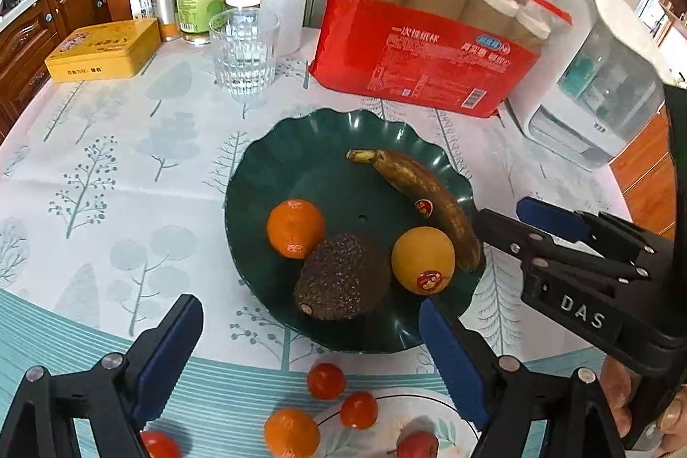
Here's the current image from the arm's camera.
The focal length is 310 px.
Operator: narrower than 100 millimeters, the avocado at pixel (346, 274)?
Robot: Yes
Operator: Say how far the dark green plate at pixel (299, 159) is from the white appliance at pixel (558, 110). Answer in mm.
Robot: 391 millimeters
